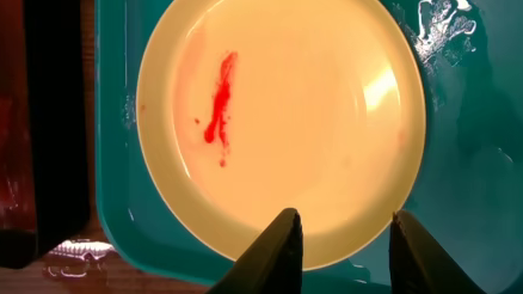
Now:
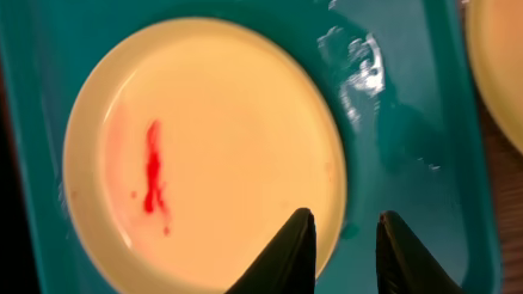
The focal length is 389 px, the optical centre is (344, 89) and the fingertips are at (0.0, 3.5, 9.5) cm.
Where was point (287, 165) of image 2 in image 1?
[359, 124]
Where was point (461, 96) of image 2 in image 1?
out of view
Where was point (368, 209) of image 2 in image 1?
[432, 186]
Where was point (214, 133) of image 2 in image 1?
[289, 77]
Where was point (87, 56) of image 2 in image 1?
out of view
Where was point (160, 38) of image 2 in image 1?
out of view
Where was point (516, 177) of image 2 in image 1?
out of view
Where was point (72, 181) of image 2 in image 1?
[142, 95]
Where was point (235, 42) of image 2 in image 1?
out of view
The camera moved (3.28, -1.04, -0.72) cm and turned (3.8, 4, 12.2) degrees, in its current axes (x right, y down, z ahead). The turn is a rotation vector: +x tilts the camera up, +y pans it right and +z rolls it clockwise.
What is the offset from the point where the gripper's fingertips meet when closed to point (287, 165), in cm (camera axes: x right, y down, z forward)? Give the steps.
In image 1: (359, 124)
Lens distortion: small
Corrected for the turn = (359, 124) rotated by (-3.8, -4, -12.2) degrees = (342, 149)
Disparity in x = 342 - 287 = 55 px
Pixels from centre = 342 - 344 = -2 px
Depth = (focal length * move right - pixels from centre * move ahead) / disparity = (389 * 3.28 - (-2) * (-0.72)) / 55 = (1275.92 - 1.44) / 55 = 1274.48 / 55 = 23.2 cm
Right of the camera = (x - centre x) * depth / focal length = (287 - 344) * 23.2 / 389 = -3.4 cm
Down from the camera = (y - centre y) * depth / focal length = (165 - 89) * 23.2 / 389 = 4.5 cm
Offset = (right, down, depth) - fingertips = (-3.4, 4.5, 23.2) - (0.0, 3.5, 9.5) = (-3.4, 1.0, 13.7) cm
Between the fingers? no
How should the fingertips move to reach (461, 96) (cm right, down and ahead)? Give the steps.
In image 1: out of view, so can't triangulate
Depth by eye: about 20.4 cm
Right of the camera = (x - centre x) * depth / focal length = (461 - 344) * 20.4 / 389 = 6.1 cm
Down from the camera = (y - centre y) * depth / focal length = (96 - 89) * 20.4 / 389 = 0.4 cm
Offset = (right, down, depth) - fingertips = (6.1, 0.4, 20.4) - (0.0, 3.5, 9.5) = (6.1, -3.1, 10.9) cm
Between the fingers? no
